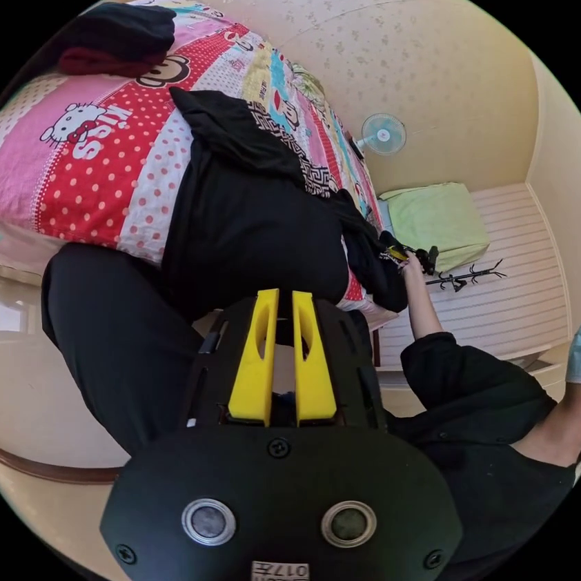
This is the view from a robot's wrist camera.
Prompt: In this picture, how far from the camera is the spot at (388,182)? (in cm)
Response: 229.1 cm

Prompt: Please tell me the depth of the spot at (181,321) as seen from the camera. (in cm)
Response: 24.9 cm

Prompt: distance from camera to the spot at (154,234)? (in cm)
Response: 21.6 cm

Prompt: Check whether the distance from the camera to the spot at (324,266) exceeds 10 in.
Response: yep

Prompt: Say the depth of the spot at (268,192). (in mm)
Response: 371 mm

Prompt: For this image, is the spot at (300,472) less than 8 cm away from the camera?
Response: yep

